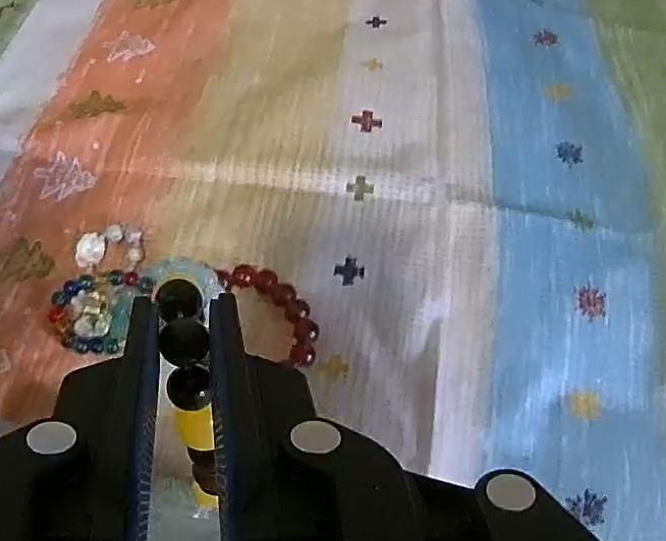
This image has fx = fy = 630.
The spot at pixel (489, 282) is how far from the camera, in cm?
34.6 cm
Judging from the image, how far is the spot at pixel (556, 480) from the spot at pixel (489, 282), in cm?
11.6 cm
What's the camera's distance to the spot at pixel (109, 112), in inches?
16.1 in
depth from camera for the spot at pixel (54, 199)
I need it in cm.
36.6 cm
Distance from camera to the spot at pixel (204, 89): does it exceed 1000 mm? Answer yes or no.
no
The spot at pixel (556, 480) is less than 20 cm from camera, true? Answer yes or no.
no
